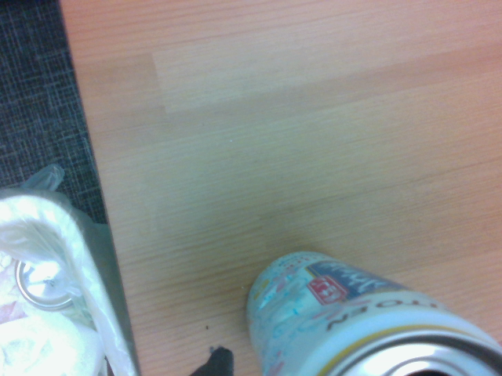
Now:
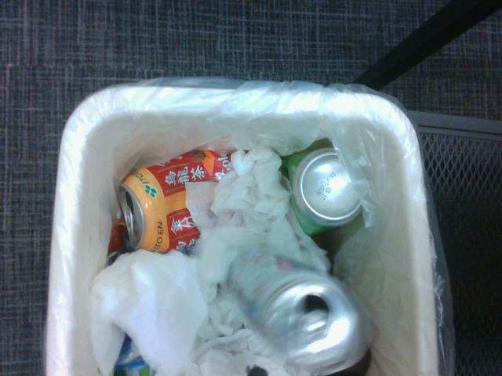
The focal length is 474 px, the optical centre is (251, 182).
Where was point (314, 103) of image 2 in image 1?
out of view
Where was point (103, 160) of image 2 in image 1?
out of view
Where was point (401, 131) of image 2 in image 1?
[52, 222]
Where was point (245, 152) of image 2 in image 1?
out of view
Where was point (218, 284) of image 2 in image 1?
out of view
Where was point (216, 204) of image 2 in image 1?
out of view
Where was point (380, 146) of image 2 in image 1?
[46, 239]
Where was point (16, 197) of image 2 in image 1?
out of view
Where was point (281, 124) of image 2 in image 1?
out of view
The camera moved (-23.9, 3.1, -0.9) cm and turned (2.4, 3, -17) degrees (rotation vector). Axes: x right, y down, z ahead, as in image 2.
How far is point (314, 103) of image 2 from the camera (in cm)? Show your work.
In image 1: out of view, so can't triangulate
Estimated depth ≈ 29.5 cm
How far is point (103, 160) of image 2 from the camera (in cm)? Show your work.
In image 1: out of view, so can't triangulate
Estimated depth ≈ 31.0 cm
